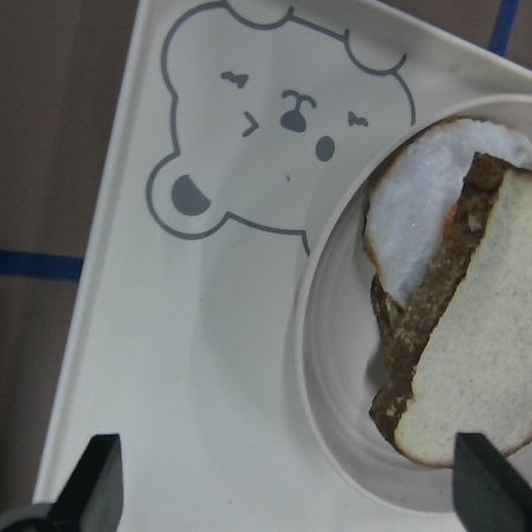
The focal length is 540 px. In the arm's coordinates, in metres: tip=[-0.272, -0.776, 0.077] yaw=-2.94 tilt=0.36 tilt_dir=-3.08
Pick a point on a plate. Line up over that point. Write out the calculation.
Plate: pixel (339, 358)
Spot straight below the gripper: (204, 357)
Error right in the picture ~ 0.065 m
Error up in the picture ~ -0.009 m
Picture right, in the arm's axes = (cos(yaw), sin(yaw)) = (cos(-2.94), sin(-2.94)) = (-0.980, -0.200)
Picture up, in the arm's axes = (-sin(yaw), cos(yaw)) = (0.200, -0.980)
Move = error right * picture right + error up * picture up = 0.065 * (-0.980, -0.200) + (-0.009) * (0.200, -0.980) = (-0.066, -0.004) m
New position = tip + move = (-0.272, -0.776) + (-0.066, -0.004) = (-0.338, -0.780) m
Length of the move = sqrt((-0.066)**2 + (-0.004)**2) = 0.066 m
Lined up already (within 0.02 m)? 0.066 >= 0.02, so no
